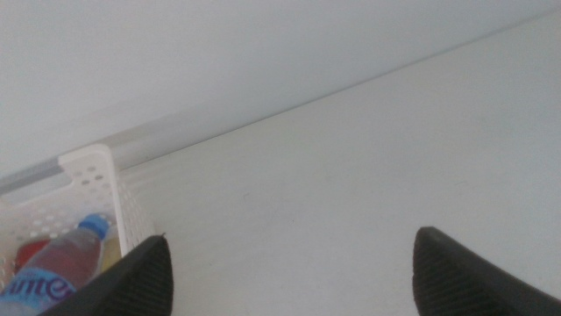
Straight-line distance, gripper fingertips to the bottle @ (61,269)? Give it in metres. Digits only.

0.358

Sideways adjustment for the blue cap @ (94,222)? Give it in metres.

left by 0.227

